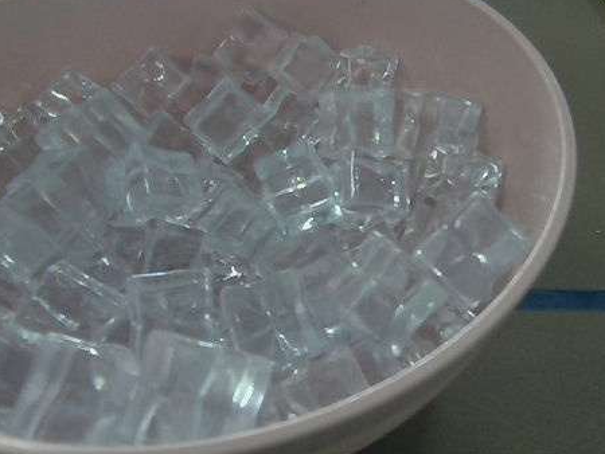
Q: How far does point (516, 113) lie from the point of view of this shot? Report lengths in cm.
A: 18.9 cm.
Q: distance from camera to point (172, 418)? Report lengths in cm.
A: 13.7 cm.
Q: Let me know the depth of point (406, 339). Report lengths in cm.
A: 15.6 cm.
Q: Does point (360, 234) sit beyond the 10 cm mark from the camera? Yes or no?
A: Yes.
